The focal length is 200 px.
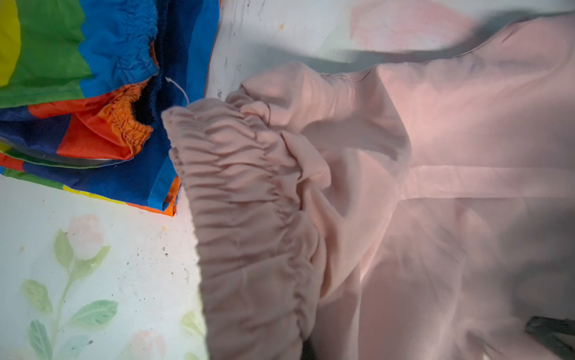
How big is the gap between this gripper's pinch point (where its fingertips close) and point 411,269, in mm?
180

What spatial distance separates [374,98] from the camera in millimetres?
180

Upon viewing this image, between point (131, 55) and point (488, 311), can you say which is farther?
point (488, 311)

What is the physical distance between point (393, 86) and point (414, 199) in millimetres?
111

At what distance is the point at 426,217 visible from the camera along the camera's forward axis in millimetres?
215

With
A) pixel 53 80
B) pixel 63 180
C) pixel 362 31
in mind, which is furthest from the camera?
pixel 362 31

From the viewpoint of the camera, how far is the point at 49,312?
0.700 feet

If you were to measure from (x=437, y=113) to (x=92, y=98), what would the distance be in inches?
12.07

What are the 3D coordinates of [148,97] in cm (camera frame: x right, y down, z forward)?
(-12.4, -8.5, 18.9)

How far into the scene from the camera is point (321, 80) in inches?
6.40

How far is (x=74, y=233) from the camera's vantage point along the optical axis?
21.1cm

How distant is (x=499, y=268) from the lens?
21.4cm

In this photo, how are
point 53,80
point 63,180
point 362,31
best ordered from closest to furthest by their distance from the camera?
point 53,80, point 63,180, point 362,31

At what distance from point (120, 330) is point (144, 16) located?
284mm

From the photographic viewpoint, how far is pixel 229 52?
0.21 metres

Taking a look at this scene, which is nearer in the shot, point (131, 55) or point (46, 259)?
point (131, 55)

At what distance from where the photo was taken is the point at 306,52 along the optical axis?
209 millimetres

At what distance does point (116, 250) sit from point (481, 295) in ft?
1.28

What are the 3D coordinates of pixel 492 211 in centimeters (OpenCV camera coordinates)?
(22.6, 1.6, 21.4)

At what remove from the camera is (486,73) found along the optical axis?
19.3 centimetres

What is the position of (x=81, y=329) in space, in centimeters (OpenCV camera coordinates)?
(-21.3, 13.3, 21.5)

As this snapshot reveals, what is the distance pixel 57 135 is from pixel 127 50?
0.09 metres

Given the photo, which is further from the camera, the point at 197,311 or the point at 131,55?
the point at 197,311

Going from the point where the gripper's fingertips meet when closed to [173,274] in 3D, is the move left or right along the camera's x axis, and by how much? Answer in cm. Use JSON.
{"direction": "left", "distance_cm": 11.3}

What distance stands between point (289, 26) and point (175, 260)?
25.7cm

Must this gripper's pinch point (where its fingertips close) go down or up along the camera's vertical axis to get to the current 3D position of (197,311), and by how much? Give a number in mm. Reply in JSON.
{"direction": "down", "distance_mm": 66}

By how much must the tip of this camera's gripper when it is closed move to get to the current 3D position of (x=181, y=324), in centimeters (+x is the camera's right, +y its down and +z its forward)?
(-10.5, 7.9, 12.3)
